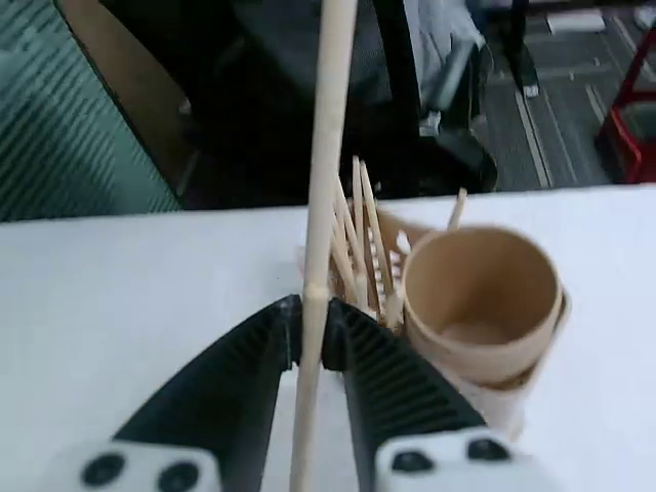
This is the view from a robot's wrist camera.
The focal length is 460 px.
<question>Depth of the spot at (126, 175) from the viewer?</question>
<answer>109.5 cm</answer>
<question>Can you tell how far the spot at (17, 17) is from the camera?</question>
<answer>81.9 cm</answer>
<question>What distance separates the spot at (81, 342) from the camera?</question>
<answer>48.6 cm</answer>
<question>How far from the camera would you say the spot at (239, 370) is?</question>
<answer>10.1 cm</answer>
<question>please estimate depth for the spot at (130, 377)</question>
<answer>44.6 cm</answer>
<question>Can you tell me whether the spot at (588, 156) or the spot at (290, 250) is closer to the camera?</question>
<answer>the spot at (290, 250)</answer>
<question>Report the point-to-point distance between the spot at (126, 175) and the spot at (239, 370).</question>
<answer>110.2 cm</answer>
